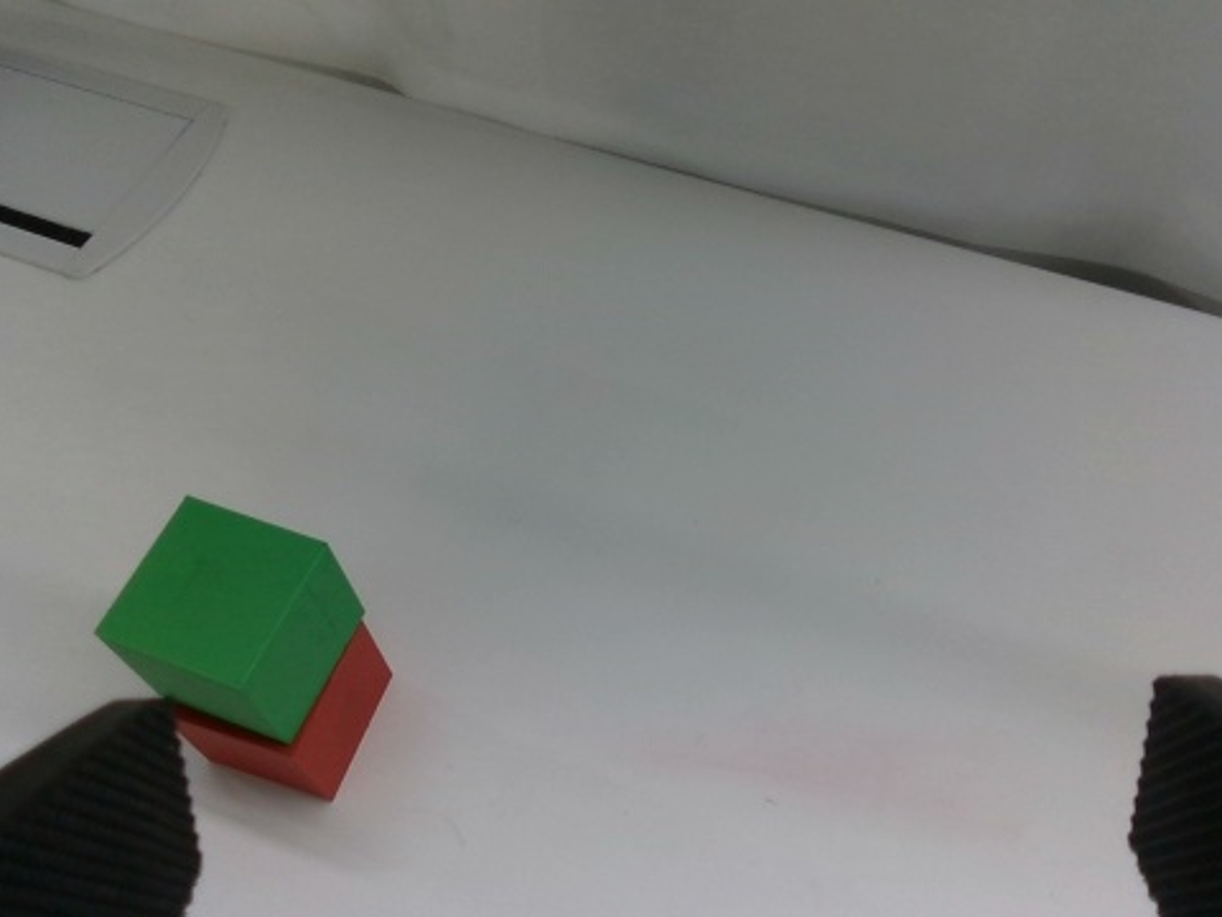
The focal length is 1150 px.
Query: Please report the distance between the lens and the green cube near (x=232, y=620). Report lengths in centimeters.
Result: 33.2 centimetres.
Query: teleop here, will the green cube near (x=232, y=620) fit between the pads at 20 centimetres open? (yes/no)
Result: Yes.
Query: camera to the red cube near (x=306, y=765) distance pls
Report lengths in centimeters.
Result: 38.2 centimetres.
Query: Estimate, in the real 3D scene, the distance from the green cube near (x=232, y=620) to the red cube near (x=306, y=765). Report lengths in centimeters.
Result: 7.4 centimetres.
